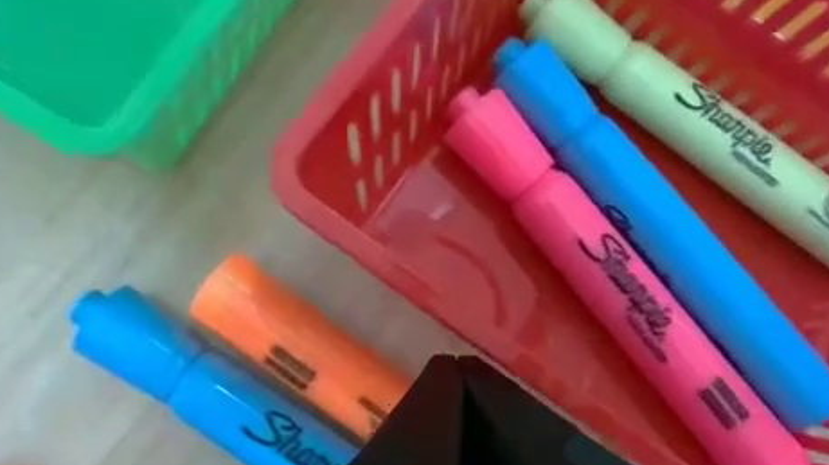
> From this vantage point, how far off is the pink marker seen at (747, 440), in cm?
Roughly 13.0 centimeters from the viewpoint.
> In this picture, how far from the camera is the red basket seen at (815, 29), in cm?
I'd estimate 12.4 centimeters.
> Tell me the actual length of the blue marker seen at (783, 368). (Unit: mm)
Probably 116 millimeters.
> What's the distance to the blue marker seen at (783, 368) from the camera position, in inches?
5.2 inches, roughly.
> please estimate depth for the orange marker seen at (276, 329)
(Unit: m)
It's about 0.129 meters away.
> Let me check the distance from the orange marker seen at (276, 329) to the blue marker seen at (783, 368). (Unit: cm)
Close to 11.5 centimeters.
